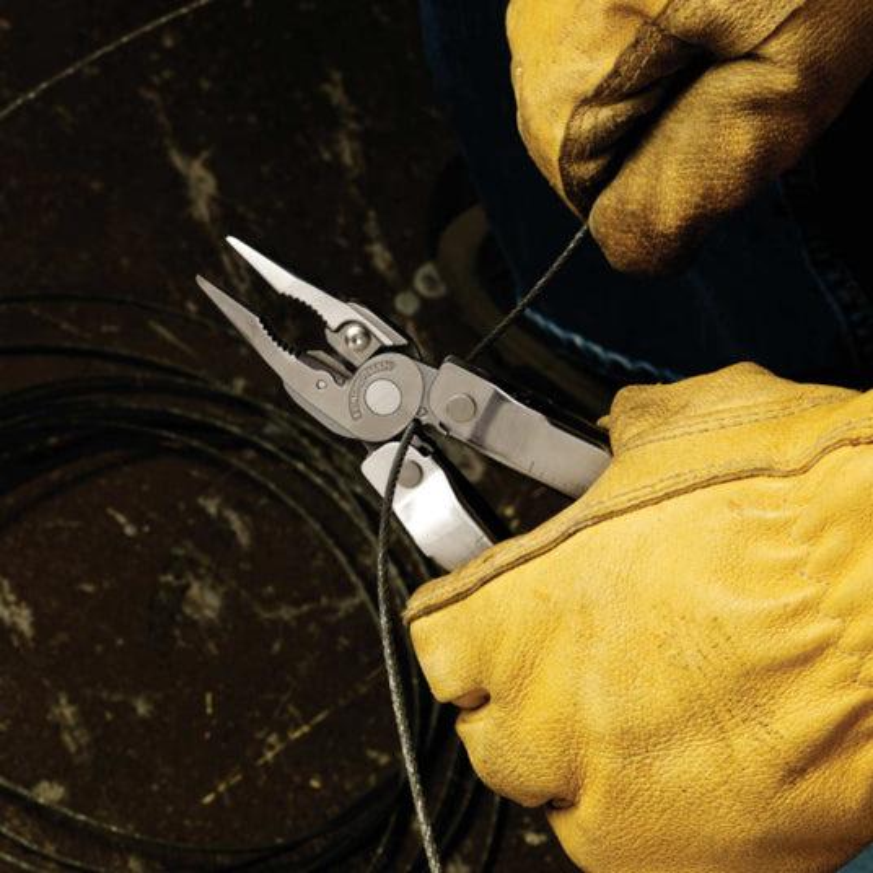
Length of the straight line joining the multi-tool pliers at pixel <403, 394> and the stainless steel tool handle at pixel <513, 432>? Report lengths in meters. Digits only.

0.035

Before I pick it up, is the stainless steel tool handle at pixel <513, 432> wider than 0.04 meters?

No

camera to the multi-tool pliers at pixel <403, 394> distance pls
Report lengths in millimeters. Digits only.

365

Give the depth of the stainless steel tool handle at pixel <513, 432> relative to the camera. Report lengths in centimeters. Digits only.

35.6

